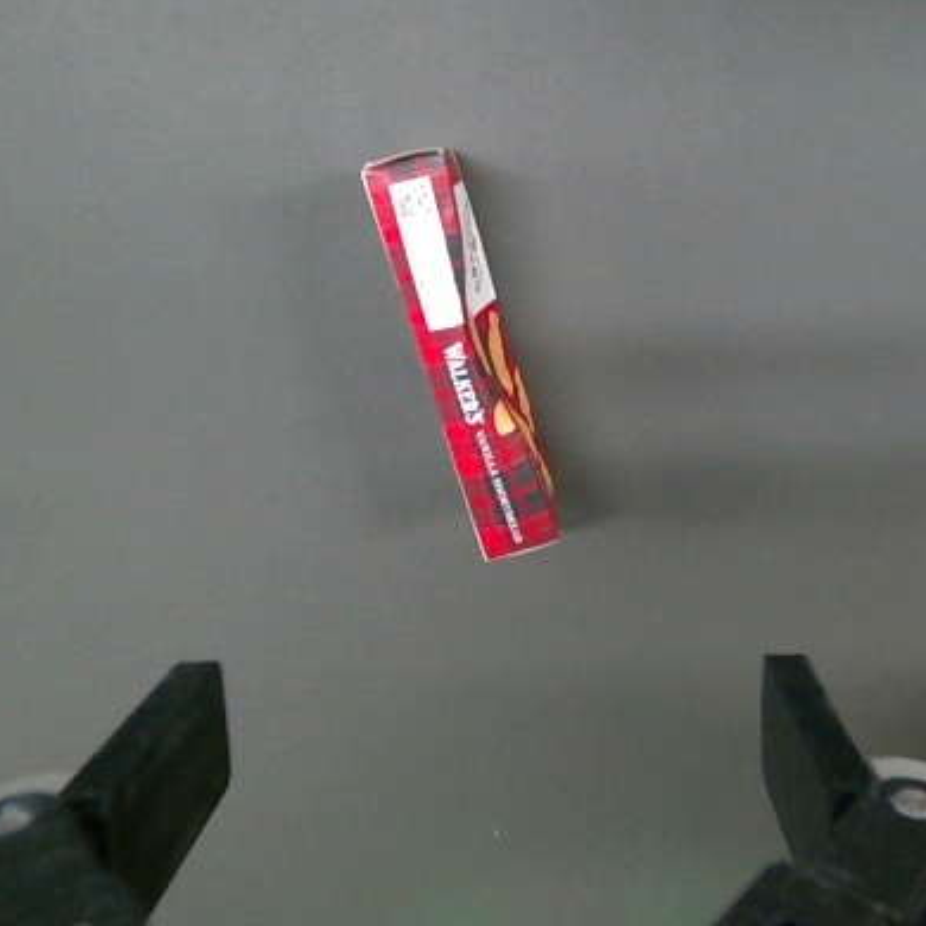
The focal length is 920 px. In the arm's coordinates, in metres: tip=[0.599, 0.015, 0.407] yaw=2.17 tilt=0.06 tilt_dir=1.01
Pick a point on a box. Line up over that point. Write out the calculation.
Box: at (419, 195)
Going straight down, the gripper lands at: (516, 312)
Error right in the image ≈ -0.043 m
Error up in the image ≈ 0.073 m
Image right, in the arm's axes = (cos(yaw), sin(yaw)) = (cos(2.17), sin(2.17)) = (-0.564, 0.826)
Image up, in the arm's axes = (-sin(yaw), cos(yaw)) = (-0.826, -0.564)
Move = error right × image right + error up × image up = -0.043 × (-0.564, 0.826) + 0.073 × (-0.826, -0.564) = (-0.036, -0.077) m
New position = tip + move = (0.599, 0.015) + (-0.036, -0.077) = (0.563, -0.062) m
Distance to move = √((-0.036)² + (-0.077)²) = 0.085 m
Already lined up (within 0.02 m)? 0.085 ≥ 0.02, so no
